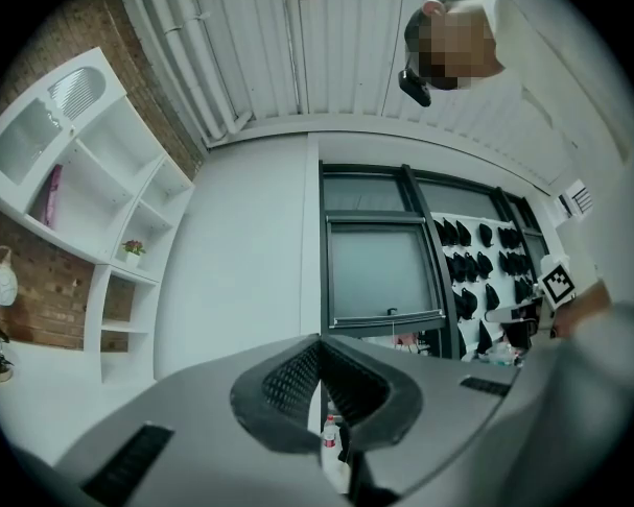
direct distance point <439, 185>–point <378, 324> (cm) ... 192
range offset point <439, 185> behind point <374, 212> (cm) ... 34
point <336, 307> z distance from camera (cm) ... 109
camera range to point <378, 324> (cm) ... 97
